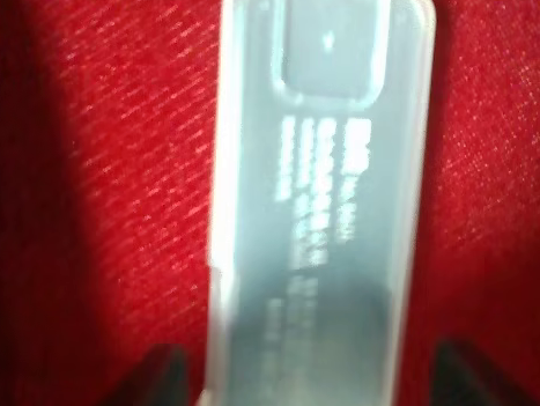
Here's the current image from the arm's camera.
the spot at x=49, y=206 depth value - 0.122 m
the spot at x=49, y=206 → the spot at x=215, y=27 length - 0.042 m
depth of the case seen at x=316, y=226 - 0.120 m
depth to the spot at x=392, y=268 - 0.123 m
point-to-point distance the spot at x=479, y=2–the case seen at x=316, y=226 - 0.049 m
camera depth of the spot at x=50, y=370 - 0.125 m
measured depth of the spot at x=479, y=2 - 0.124 m
